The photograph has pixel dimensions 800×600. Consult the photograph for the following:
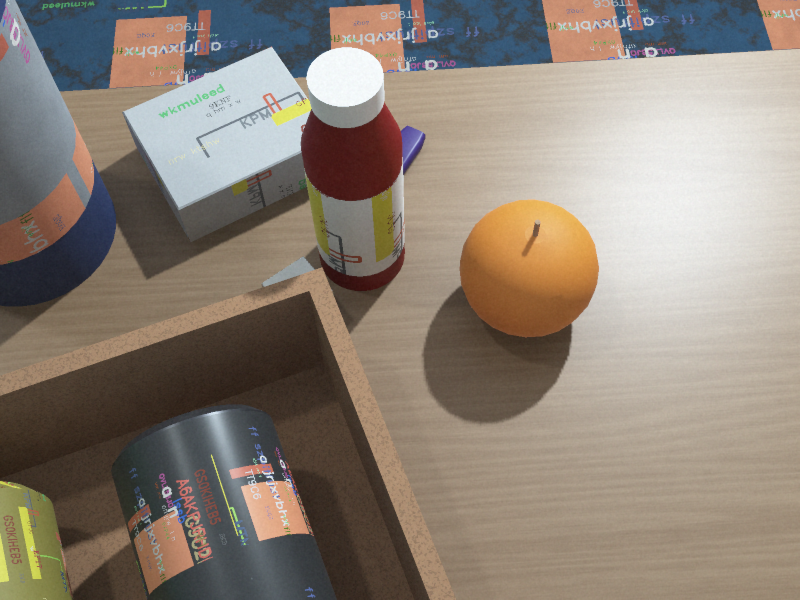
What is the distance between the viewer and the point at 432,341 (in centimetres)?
47.4

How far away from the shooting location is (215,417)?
1.207 ft

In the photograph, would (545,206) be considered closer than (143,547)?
No

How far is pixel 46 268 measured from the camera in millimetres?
467

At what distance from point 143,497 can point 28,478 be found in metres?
0.110

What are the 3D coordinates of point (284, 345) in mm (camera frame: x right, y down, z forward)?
(-51, 20, 435)

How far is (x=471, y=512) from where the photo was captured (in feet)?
1.423

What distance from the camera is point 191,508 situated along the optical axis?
1.152 ft

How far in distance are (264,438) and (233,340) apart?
0.055 metres

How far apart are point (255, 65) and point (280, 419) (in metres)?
0.193

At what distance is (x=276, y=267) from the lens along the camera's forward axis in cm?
49.6

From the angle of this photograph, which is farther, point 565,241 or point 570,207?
point 570,207

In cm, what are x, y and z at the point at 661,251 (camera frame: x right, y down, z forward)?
(13.3, -2.5, 49.6)

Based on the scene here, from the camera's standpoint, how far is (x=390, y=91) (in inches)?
21.62

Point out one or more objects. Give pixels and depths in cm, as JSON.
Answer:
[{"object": "bottle", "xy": [354, 171], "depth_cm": 40.3}]

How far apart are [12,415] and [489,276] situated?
209 mm

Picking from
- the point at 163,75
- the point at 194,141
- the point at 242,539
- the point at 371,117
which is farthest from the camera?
the point at 163,75

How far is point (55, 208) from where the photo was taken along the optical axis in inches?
17.48
